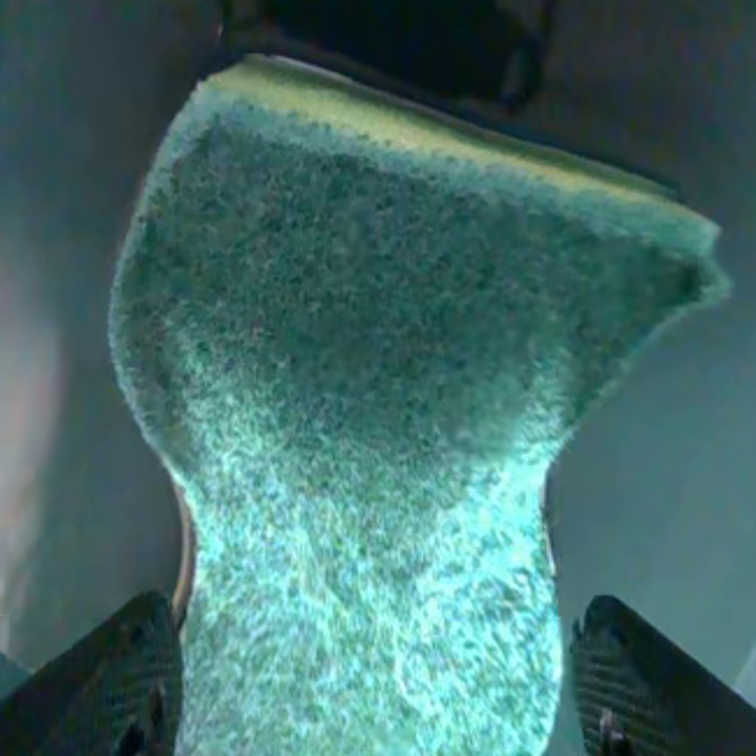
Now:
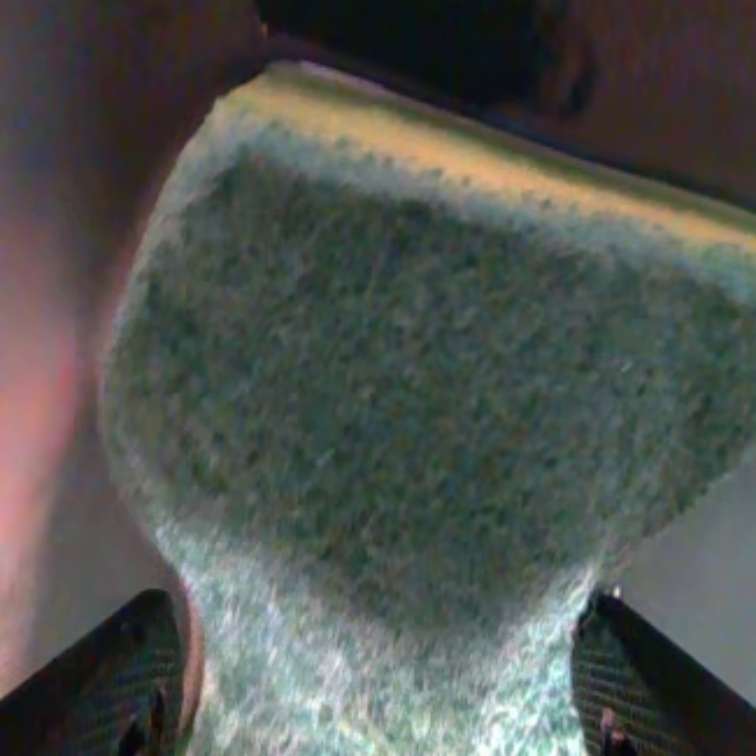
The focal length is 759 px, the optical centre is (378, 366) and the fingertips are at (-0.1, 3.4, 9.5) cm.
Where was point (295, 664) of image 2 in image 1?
[269, 547]
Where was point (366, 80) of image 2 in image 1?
[331, 71]
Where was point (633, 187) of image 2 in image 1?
[539, 153]
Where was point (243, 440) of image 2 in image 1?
[221, 350]
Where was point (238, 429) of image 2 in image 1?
[217, 340]
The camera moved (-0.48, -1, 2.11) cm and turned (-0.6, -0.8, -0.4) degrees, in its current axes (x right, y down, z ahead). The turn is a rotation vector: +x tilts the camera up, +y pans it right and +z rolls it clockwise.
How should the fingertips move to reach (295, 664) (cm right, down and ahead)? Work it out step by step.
In image 1: (269, 547)
Lens distortion: small
Corrected for the turn = (269, 547) rotated by (0.6, 0.8, 0.4) degrees = (279, 538)
Parallax in y = 538 − 664 = -126 px
Pixels from centre = 538 − 366 = 172 px
Depth = (focal length × move down − pixels from centre × move ahead) ÷ parallax = (759 × (-1) − 172 × 2.11) ÷ (-126) = (-759 − 362.92) ÷ (-126) = -1121.92 ÷ (-126) = 8.9 cm
Right of the camera = (x − centre x) × depth ÷ focal length = (295 − 378) × 8.9 ÷ 759 = -1.0 cm
Down from the camera = (y − centre y) × depth ÷ focal length = (664 − 366) × 8.9 ÷ 759 = 3.5 cm
From the fingertips = (right, down, depth) − fingertips = (-1.0, 3.5, 8.9) − (-0.1, 3.4, 9.5) = (-0.9, 0.1, -0.6) cm
Between the fingers? yes
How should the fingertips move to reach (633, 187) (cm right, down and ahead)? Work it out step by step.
In image 1: (539, 153)
Lens distortion: small
Corrected for the turn = (539, 153) rotated by (0.6, 0.8, 0.4) degrees = (552, 145)
Parallax in x = 552 − 633 = -81 px
Pixels from centre = 552 − 378 = 174 px
Depth = (focal length × move right − pixels from centre × move ahead) ÷ parallax = (759 × (-0.48) − 174 × 2.11) ÷ (-81) = (-364.32 − 367.14) ÷ (-81) = -731.46 ÷ (-81) = 9.0 cm
Right of the camera = (x − centre x) × depth ÷ focal length = (633 − 378) × 9.0 ÷ 759 = 3.0 cm
Down from the camera = (y − centre y) × depth ÷ focal length = (187 − 366) × 9.0 ÷ 759 = -2.1 cm
From the fingertips = (right, down, depth) − fingertips = (3.0, -2.1, 9.0) − (-0.1, 3.4, 9.5) = (3.1, -5.5, -0.5) cm
Between the fingers? no
